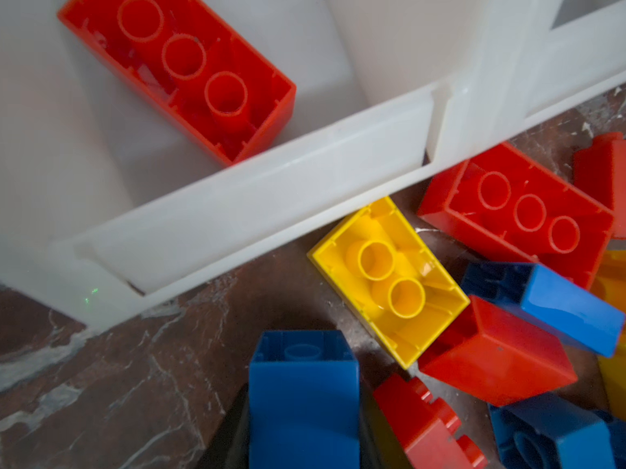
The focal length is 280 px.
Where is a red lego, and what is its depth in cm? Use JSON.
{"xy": [622, 171], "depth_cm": 11.2}
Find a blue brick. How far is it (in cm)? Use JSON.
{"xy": [552, 441], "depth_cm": 10.0}
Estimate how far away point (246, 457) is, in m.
0.078
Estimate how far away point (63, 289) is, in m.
0.062
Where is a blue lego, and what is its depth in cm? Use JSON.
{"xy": [303, 395], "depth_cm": 7.8}
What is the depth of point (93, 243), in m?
0.060
